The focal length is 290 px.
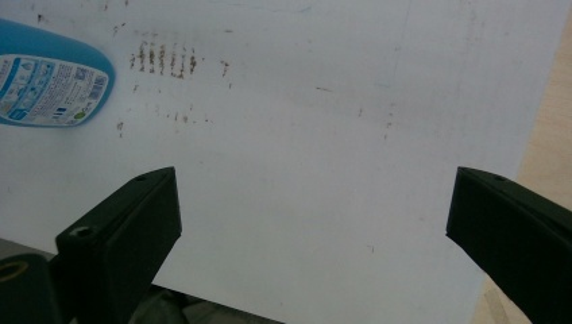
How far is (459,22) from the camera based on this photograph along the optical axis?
0.814 feet

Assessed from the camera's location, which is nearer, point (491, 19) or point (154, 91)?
point (491, 19)

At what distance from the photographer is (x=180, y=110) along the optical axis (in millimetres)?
293

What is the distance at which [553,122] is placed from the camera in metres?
0.26

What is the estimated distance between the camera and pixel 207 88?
0.942ft

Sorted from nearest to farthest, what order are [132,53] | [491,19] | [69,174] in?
1. [491,19]
2. [132,53]
3. [69,174]

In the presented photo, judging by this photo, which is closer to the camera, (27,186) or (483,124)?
(483,124)

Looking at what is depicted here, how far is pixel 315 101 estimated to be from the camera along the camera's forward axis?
0.27 meters

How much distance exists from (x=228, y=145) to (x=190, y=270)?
141 mm

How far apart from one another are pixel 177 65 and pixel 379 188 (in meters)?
0.23

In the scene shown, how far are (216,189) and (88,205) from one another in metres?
0.15

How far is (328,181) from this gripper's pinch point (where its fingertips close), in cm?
16.9

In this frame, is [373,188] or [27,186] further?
[27,186]

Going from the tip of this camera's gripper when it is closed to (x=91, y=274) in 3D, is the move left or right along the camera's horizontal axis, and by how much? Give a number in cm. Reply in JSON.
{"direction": "left", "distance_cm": 4.8}

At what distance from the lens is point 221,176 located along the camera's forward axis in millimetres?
294

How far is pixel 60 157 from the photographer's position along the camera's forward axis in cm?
32.0

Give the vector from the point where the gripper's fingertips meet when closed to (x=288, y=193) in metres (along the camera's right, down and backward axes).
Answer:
(-0.006, 0.022, -0.173)

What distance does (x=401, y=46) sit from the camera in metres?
0.26

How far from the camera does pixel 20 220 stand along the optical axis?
33.6 cm

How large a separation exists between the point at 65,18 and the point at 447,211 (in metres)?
0.43

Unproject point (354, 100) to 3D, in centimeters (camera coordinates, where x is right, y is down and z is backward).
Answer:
(6.3, -5.7, -26.7)

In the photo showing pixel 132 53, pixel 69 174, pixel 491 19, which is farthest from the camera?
pixel 69 174

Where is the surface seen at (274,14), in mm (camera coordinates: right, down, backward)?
(-9, -138, -271)

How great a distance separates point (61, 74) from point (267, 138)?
0.598ft

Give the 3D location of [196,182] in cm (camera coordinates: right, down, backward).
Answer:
(-9.0, 2.1, -29.8)

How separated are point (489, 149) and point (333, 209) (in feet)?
0.48

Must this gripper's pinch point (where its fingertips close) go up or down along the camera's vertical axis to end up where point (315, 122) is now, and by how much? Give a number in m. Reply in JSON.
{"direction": "up", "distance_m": 0.046}
